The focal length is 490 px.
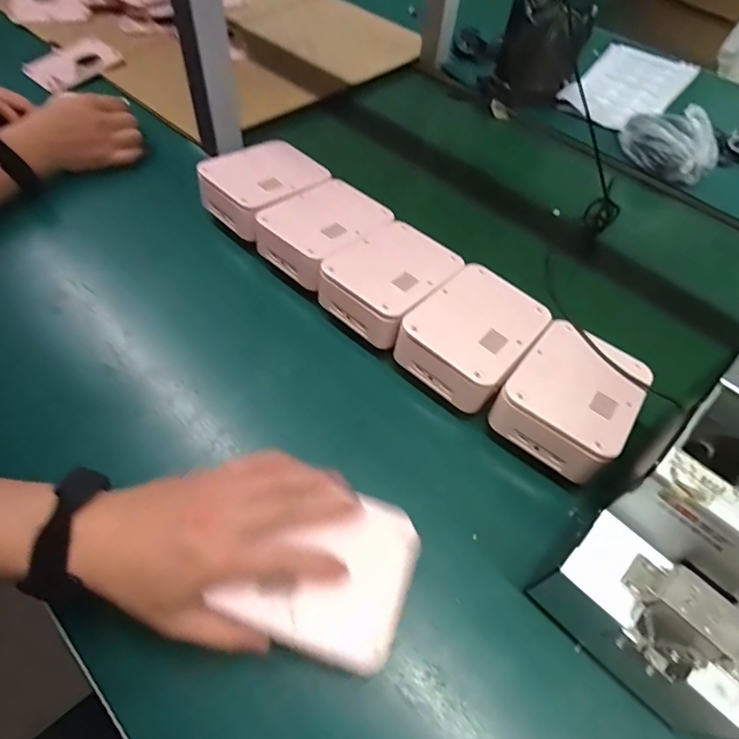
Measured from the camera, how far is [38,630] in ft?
1.432

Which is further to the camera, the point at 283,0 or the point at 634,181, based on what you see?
the point at 283,0

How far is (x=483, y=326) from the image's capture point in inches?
17.48

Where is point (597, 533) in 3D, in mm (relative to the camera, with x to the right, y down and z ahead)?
(147, 106, 319)

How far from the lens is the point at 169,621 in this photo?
0.302 metres

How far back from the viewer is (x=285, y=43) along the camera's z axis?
0.811 m

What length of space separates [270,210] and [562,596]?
1.455 feet

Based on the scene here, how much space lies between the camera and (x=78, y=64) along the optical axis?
0.743 m

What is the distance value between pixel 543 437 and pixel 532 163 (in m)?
0.554

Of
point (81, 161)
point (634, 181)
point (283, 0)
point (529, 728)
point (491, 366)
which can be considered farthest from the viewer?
point (283, 0)

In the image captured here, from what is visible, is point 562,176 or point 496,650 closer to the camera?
point 496,650

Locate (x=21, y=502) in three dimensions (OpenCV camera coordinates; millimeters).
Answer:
(-227, 87, 322)

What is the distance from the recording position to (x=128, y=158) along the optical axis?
653mm

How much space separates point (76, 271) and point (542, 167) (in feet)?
2.347

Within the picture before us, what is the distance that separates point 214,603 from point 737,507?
304mm

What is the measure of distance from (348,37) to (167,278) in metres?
0.523

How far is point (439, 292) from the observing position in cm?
46.0

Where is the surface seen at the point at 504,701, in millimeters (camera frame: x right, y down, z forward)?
(93, 227, 338)

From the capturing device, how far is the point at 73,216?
65.6 cm

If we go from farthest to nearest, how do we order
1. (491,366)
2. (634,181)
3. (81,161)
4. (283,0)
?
(283,0) > (634,181) > (81,161) > (491,366)

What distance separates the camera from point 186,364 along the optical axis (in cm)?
100.4

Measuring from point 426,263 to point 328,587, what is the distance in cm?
31.0

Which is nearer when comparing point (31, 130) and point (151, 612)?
point (151, 612)
